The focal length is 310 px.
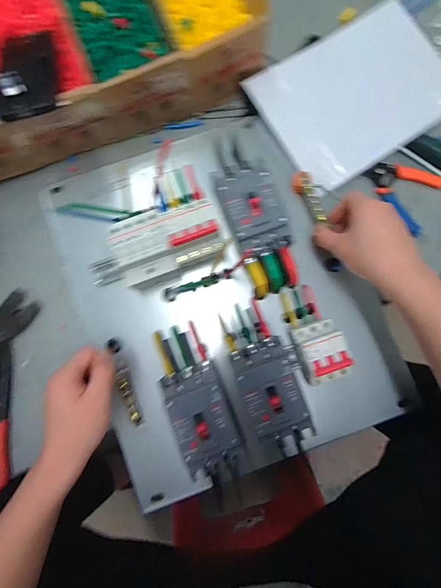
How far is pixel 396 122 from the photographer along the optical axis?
19.56 inches

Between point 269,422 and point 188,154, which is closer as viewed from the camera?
point 269,422

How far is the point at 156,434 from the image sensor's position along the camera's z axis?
448mm

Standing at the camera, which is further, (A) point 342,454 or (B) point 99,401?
(A) point 342,454

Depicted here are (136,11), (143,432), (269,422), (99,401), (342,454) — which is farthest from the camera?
(342,454)

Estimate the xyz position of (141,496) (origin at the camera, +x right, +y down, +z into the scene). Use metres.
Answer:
(-0.110, 0.284, 0.439)

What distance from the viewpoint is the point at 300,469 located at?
0.814 metres

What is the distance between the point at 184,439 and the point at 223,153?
0.406 meters

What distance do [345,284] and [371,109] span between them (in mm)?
289

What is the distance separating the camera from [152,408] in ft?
1.487

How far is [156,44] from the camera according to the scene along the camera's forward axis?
0.492 meters

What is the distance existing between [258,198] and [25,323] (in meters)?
0.384

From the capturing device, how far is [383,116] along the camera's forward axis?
19.75 inches

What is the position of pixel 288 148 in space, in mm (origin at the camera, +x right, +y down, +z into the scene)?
(106, -227, 492)

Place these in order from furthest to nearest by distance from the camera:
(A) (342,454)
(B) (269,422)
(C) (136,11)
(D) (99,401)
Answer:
(A) (342,454) → (C) (136,11) → (B) (269,422) → (D) (99,401)

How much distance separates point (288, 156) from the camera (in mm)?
489

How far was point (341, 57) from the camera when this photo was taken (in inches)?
20.23

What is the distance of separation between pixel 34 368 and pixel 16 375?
0.026 m

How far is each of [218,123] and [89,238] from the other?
27.4 cm

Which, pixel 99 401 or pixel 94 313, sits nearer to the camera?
pixel 99 401

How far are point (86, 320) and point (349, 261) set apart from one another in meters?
0.379

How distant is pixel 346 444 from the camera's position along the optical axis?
89.3cm

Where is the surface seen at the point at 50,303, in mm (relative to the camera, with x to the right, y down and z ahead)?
(-258, 14, 477)
